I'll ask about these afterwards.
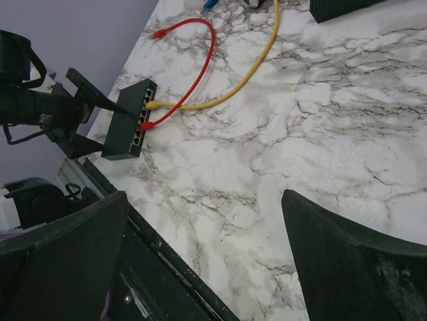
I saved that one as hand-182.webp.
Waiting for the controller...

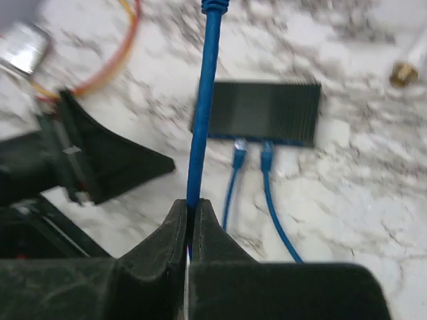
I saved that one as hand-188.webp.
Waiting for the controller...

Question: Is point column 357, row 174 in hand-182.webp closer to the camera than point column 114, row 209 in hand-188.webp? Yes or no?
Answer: yes

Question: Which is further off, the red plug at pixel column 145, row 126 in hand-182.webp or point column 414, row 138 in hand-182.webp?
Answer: the red plug at pixel column 145, row 126 in hand-182.webp

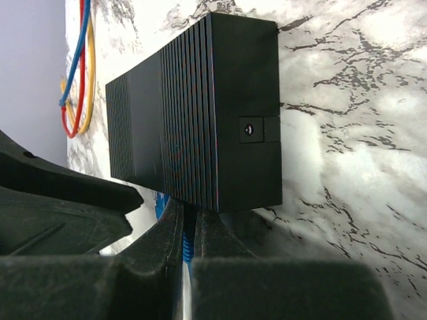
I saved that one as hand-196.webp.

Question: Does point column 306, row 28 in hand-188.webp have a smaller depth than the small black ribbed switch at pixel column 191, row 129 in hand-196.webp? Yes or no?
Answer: no

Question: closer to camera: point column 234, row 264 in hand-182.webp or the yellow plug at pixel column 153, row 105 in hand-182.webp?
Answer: point column 234, row 264 in hand-182.webp

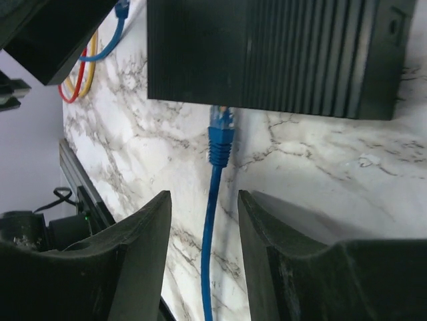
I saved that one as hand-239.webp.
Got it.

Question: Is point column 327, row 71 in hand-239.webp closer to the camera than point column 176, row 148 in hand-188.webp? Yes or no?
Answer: yes

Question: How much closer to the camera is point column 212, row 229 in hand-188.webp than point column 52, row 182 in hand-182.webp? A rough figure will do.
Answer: 24 inches

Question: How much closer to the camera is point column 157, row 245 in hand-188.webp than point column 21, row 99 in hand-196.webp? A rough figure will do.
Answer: 19 inches

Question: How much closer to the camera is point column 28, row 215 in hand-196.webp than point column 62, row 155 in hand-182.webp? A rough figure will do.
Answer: 21 inches

